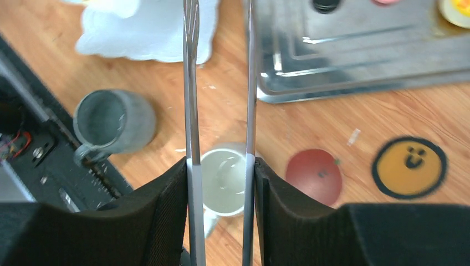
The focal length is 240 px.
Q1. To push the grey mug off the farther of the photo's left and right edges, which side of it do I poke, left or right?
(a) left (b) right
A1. (a) left

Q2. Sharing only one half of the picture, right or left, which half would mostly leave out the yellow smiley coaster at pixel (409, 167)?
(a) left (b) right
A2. (a) left

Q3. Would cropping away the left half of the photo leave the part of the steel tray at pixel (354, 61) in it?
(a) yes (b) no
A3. (a) yes

